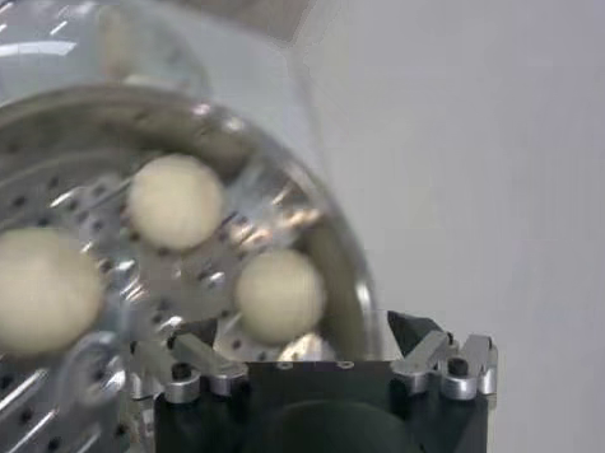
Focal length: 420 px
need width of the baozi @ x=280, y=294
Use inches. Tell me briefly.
2.8 inches wide.

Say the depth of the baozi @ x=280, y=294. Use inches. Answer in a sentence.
It's 12.7 inches away.

